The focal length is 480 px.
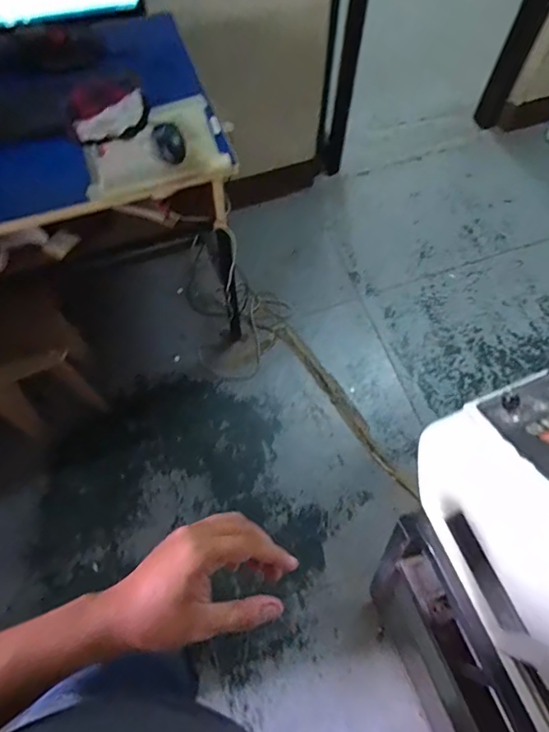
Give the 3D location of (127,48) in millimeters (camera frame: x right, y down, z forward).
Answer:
(-350, -755, 1154)

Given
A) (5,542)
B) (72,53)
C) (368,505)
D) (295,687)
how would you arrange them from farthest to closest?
(5,542)
(368,505)
(295,687)
(72,53)

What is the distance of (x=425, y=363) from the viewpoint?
177.2cm

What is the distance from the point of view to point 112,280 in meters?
1.762

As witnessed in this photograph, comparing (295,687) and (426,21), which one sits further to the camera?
(426,21)

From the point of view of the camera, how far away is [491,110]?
2312 mm

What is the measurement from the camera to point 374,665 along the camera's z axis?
1324 mm

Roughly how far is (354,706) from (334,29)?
2.066 m

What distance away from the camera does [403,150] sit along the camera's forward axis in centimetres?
233.0

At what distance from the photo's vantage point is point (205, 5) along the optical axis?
136.4 centimetres

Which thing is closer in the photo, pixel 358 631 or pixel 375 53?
pixel 358 631

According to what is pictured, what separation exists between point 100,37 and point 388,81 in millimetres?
1469

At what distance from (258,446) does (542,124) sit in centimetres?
209.2

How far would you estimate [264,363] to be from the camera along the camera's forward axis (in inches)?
69.54

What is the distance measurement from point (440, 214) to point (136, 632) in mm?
2126

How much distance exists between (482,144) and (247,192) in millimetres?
1240

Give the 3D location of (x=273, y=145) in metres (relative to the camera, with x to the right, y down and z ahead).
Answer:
(-0.005, -0.847, 1.867)

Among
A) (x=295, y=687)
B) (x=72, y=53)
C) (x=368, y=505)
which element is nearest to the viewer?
(x=72, y=53)

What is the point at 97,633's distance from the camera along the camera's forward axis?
0.381 m

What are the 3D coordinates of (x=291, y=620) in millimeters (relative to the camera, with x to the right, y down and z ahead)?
(49, 738, 1406)

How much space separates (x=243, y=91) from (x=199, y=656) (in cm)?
177.5

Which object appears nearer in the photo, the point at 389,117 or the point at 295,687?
the point at 295,687

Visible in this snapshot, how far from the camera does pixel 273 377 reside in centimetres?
173.7
